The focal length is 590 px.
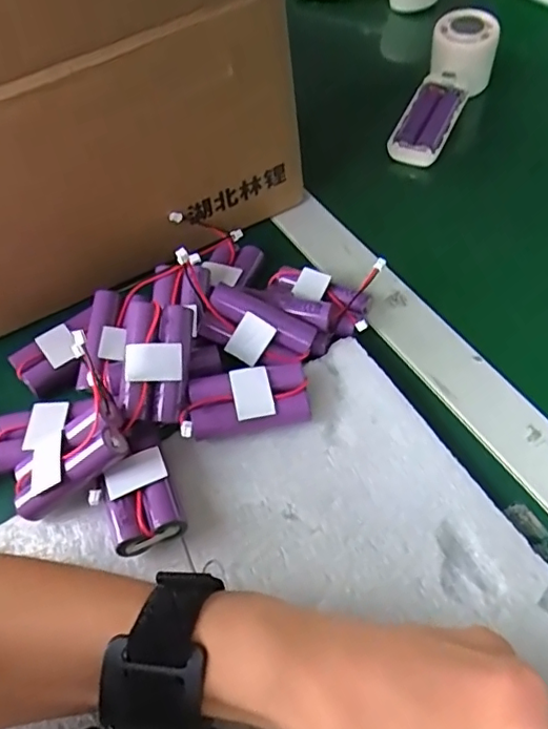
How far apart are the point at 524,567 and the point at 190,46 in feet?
1.04

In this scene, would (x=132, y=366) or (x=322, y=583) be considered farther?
(x=132, y=366)

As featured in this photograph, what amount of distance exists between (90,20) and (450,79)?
32.0 cm

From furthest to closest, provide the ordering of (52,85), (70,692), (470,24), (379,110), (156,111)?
(379,110) → (470,24) → (156,111) → (52,85) → (70,692)

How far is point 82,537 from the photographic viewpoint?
305 mm

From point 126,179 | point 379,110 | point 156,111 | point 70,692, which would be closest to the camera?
point 70,692

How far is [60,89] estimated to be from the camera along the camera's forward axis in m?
0.28

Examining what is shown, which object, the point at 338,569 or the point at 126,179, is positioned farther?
the point at 126,179

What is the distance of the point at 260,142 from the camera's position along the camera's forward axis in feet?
1.33

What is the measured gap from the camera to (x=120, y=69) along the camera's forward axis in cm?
29.7

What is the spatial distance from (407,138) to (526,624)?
37.5 centimetres

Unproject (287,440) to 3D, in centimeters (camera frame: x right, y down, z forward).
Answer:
(0.8, 4.2, 32.7)

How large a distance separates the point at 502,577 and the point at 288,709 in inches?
5.23

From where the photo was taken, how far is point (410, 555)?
292 millimetres

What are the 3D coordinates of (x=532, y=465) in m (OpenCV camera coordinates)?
(0.142, 0.056, 0.322)

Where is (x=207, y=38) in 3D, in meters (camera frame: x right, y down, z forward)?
(-0.036, -0.178, 0.315)

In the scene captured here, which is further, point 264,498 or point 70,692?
point 264,498

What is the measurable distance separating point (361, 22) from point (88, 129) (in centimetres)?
50.6

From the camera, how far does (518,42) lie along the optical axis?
3.059 feet

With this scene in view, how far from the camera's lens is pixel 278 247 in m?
0.47

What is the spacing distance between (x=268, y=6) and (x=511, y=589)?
0.33m

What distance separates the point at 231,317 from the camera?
0.35m

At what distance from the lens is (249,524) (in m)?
0.30
